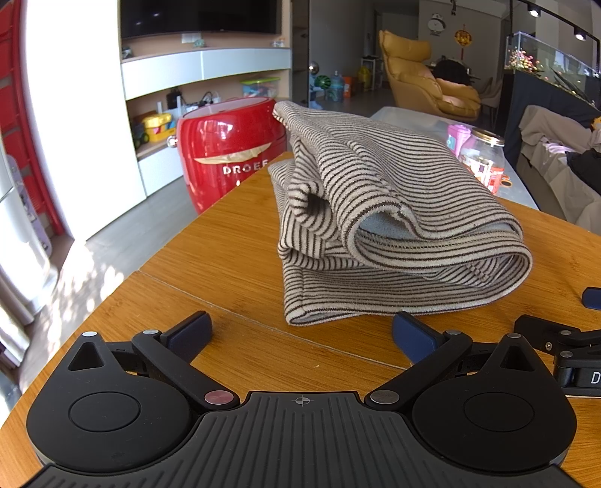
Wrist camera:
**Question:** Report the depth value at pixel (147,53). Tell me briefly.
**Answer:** Estimated at 110.5 cm.

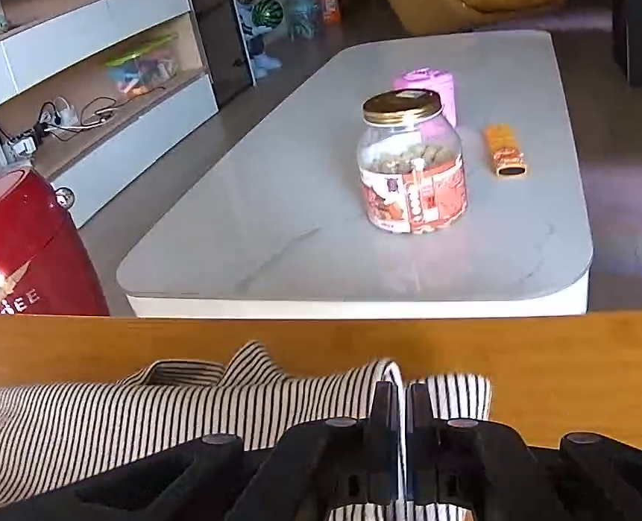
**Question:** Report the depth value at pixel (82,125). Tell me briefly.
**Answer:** Estimated at 216.3 cm.

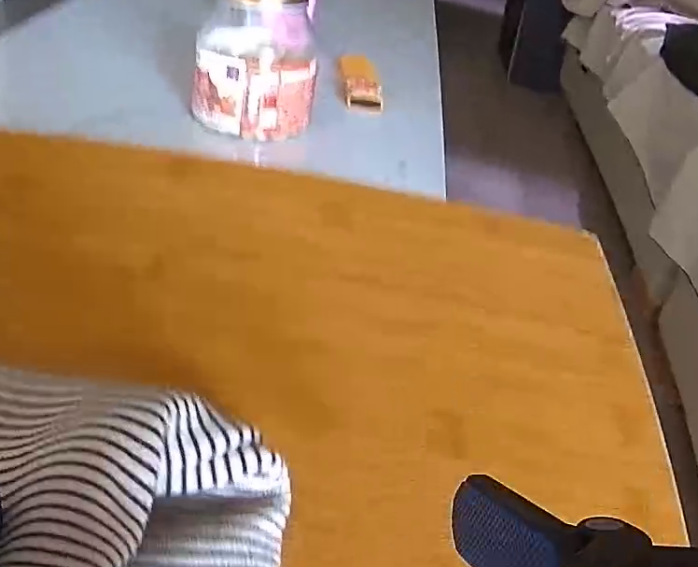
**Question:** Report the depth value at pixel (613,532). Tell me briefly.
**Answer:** Estimated at 9.0 cm.

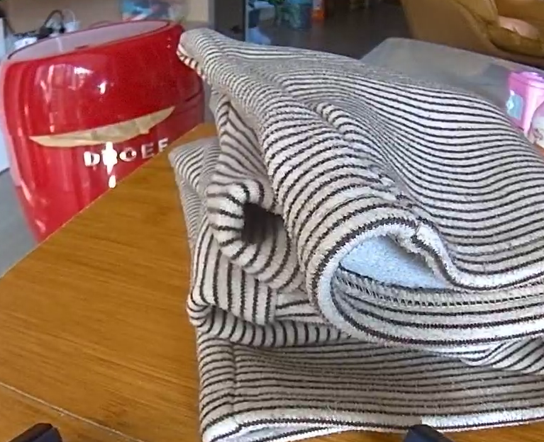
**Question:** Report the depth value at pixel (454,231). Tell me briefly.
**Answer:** Estimated at 14.3 cm.

